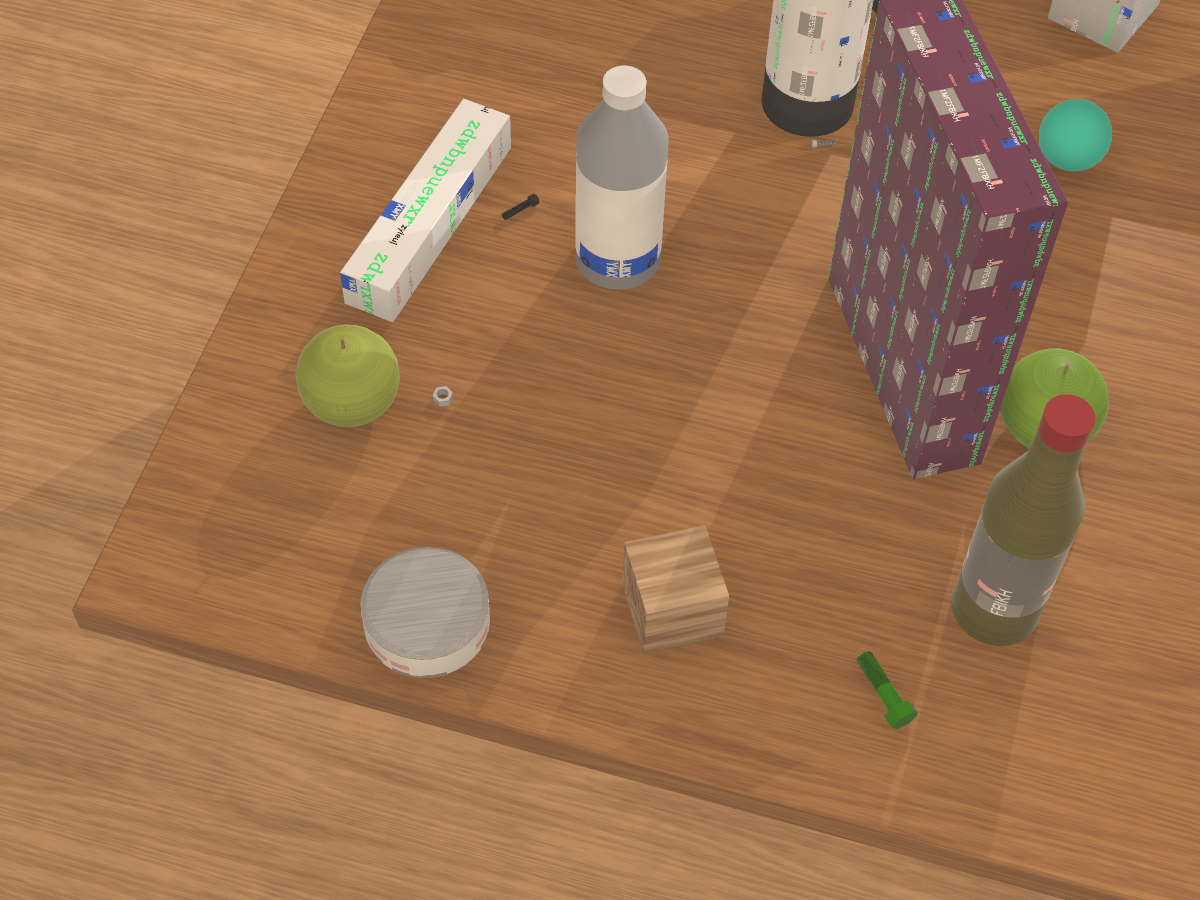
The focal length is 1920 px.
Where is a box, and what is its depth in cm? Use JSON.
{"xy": [941, 232], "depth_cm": 121.2}
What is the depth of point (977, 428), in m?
1.336
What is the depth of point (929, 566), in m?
1.333
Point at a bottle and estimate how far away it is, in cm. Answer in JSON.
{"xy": [620, 185], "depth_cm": 136.5}
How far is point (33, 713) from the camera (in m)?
2.094
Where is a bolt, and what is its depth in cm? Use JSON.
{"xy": [522, 206], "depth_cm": 149.9}
